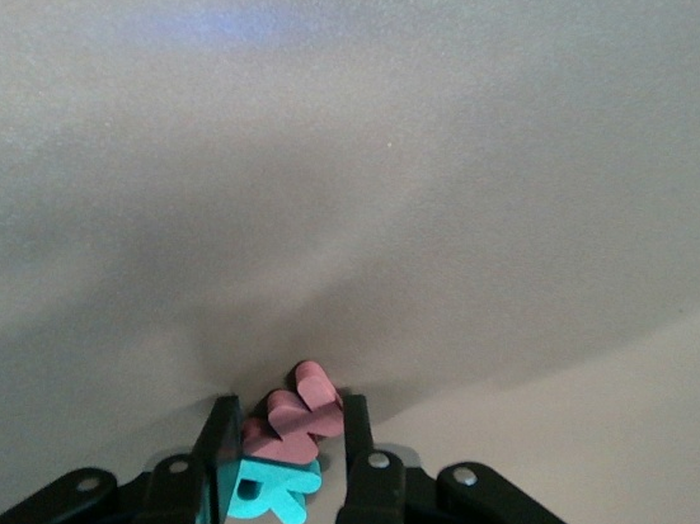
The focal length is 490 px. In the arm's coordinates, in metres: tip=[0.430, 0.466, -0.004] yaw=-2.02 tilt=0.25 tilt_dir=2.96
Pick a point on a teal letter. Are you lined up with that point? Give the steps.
Teal letter: at (275, 491)
Spot straight below the gripper: (290, 419)
Offset right in the image ≈ -0.006 m
Offset up in the image ≈ -0.018 m
Image right, in the arm's axes = (cos(yaw), sin(yaw)) = (cos(-2.02), sin(-2.02)) = (-0.434, -0.901)
Image up, in the arm's axes = (-sin(yaw), cos(yaw)) = (0.901, -0.434)
Move = offset right × image right + offset up × image up = -0.006 × (-0.434, -0.901) + (-0.018) × (0.901, -0.434) = (-0.014, 0.013) m
Target = tip + move = (0.430, 0.466) + (-0.014, 0.013) = (0.416, 0.479) m
Distance to move = √((-0.014)² + 0.013²) = 0.019 m
Lined up (within 0.02 m)? 0.019 < 0.02, so yes
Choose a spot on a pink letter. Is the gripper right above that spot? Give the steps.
Pink letter: at (304, 423)
Spot straight below the gripper: (290, 419)
Offset right in the image ≈ 0.005 m
Offset up in the image ≈ 0.009 m
Image right, in the arm's axes = (cos(yaw), sin(yaw)) = (cos(-2.02), sin(-2.02)) = (-0.434, -0.901)
Image up, in the arm's axes = (-sin(yaw), cos(yaw)) = (0.901, -0.434)
Move = offset right × image right + offset up × image up = 0.005 × (-0.434, -0.901) + 0.009 × (0.901, -0.434) = (0.006, -0.008) m
Target = tip + move = (0.430, 0.466) + (0.006, -0.008) = (0.436, 0.458) m
Distance to move = √(0.006² + (-0.008)²) = 0.010 m
Lined up (within 0.02 m)? 0.010 < 0.02, so yes
